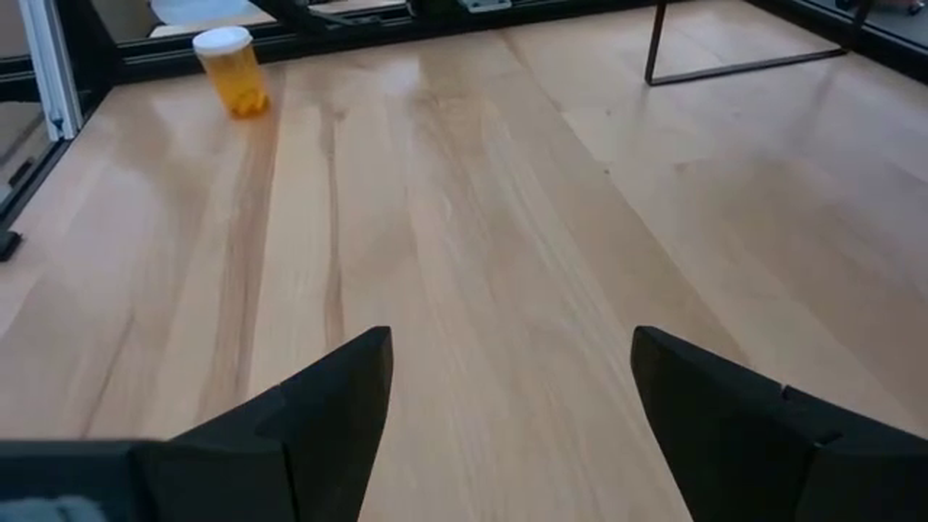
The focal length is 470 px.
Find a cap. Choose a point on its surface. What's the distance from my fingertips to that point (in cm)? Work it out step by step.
Where the fingertips would meet: pixel (511, 343), depth ≈ 10.9 cm
Cap: pixel (224, 41), depth ≈ 38.1 cm
Ahead = object depth - fingertip depth = 38.1 - 10.9 = 27.2 cm
Right of the fingertips ≈ -21.0 cm
Down from the fingertips ≈ -20.1 cm
Total distance = sqrt(ahead^2 + right^2 + down^2) = sqrt(27.2^2 + (-21.0)^2 + (-20.1)^2) = 39.8 cm
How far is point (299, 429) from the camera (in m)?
0.060
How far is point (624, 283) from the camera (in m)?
0.255
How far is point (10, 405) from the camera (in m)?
0.225
